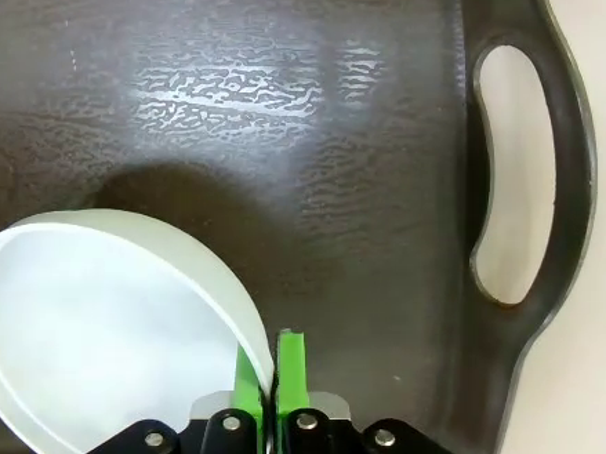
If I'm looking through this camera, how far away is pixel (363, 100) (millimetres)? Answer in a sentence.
Pixel (363, 100) sits about 156 mm away.
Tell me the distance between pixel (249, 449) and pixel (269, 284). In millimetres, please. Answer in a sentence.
They're about 93 mm apart.
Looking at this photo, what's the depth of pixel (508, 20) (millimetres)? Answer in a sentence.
The depth is 132 mm.
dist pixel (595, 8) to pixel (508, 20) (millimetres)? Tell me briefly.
About 42 mm, straight-line.
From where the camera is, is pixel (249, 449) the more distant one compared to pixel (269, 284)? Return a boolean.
False
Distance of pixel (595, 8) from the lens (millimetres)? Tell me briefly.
Looks like 139 mm.
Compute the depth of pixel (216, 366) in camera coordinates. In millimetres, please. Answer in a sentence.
I'd say 161 mm.
